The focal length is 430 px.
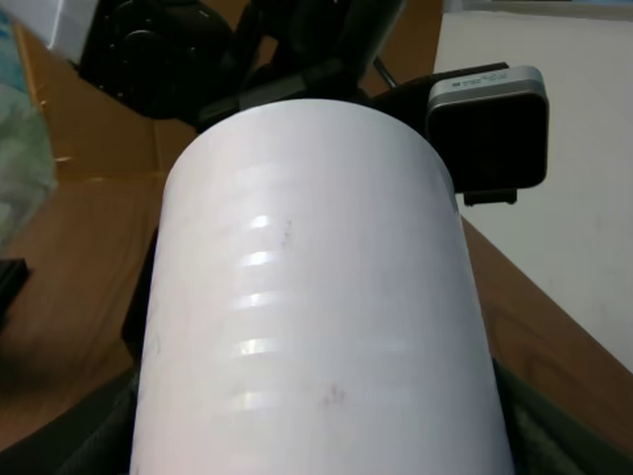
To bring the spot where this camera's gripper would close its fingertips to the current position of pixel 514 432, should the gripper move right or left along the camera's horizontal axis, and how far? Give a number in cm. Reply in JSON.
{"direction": "right", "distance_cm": 3.7}

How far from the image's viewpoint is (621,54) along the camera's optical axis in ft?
1.640

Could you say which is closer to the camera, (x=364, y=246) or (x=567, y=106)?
(x=364, y=246)

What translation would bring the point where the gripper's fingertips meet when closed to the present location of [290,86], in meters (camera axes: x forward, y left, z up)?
(0.066, 0.008, 0.091)

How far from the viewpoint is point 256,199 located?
78 mm

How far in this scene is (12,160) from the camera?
89.3 cm

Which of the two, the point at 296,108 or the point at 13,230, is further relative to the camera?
the point at 13,230

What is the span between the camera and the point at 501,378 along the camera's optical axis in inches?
3.31

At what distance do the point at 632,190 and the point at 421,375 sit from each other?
0.545 m

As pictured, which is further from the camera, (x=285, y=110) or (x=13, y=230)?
(x=13, y=230)

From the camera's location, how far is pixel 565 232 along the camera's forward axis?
1.922 ft

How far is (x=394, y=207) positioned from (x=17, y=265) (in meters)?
0.662

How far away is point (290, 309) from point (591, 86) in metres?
0.622

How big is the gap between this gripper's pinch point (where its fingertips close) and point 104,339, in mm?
477

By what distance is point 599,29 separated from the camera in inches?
20.79

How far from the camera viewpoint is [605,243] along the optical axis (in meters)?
0.520

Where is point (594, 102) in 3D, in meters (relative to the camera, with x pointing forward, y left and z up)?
(0.535, -0.347, 0.169)

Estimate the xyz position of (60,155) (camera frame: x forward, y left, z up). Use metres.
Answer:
(0.889, 0.543, 0.175)

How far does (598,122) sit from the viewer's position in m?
0.530

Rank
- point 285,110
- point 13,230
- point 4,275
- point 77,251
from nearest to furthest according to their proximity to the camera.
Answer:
point 285,110
point 4,275
point 77,251
point 13,230

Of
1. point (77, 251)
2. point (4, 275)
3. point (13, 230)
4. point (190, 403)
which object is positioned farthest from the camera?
point (13, 230)

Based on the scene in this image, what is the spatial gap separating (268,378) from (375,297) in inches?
0.83

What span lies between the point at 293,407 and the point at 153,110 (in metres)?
0.199

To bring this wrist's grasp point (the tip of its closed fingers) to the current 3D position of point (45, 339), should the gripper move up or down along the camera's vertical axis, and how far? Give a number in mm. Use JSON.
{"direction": "down", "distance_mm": 85}

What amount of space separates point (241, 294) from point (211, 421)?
0.76 inches

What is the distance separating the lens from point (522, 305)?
60.0 centimetres

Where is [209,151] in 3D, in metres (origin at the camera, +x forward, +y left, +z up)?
(0.090, 0.023, 0.018)
